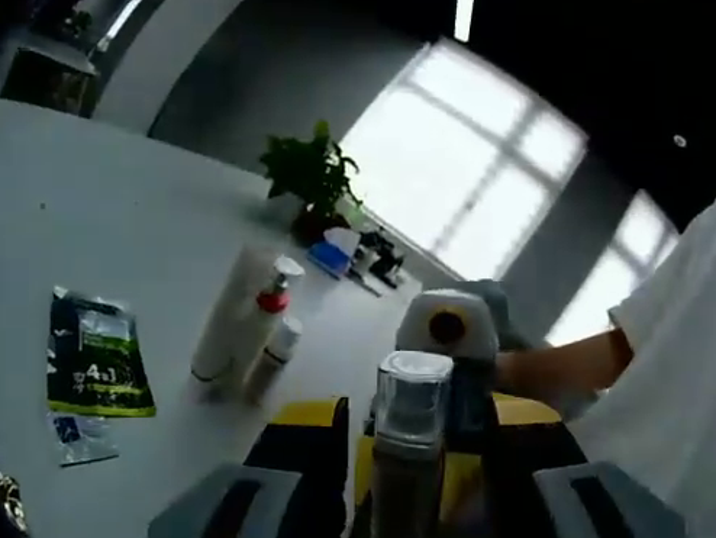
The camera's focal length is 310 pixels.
The range from the camera to the white tube at pixel (231, 316) is 0.8 feet.
The range from the camera to the small white bottle at pixel (277, 350) is 1.0 feet.
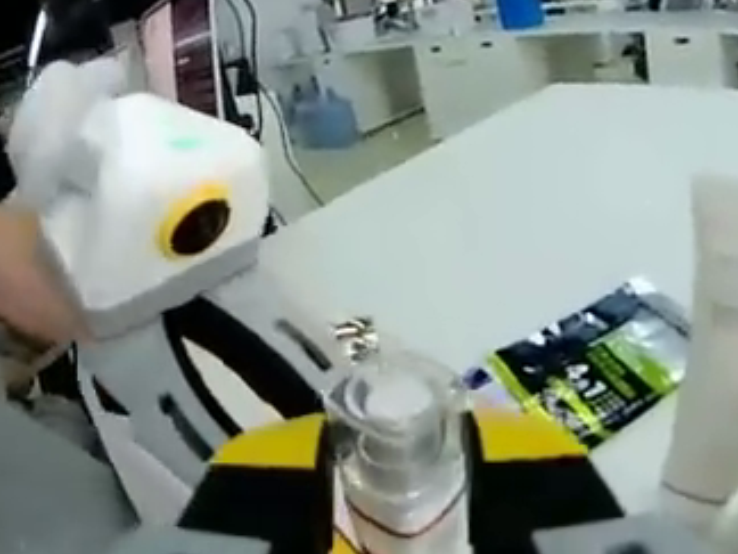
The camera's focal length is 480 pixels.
The range from the camera to the sachet at pixel (588, 356) is 1.0 feet.
The range from the camera to pixel (720, 249) is 0.4 feet.
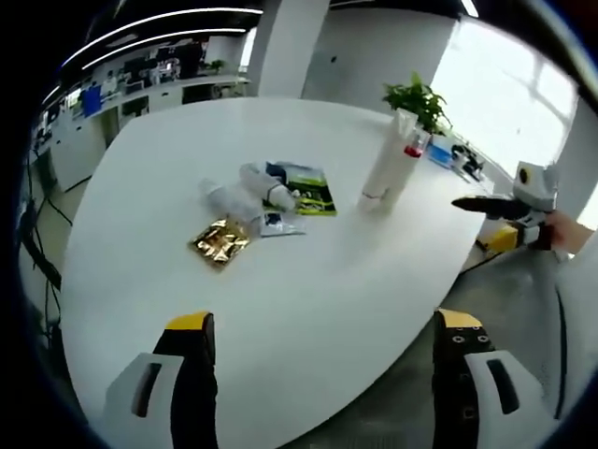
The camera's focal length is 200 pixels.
The range from the camera to pixel (205, 98) is 7.1 feet.
The range from the camera to the white table at pixel (308, 281) is 0.7 feet.
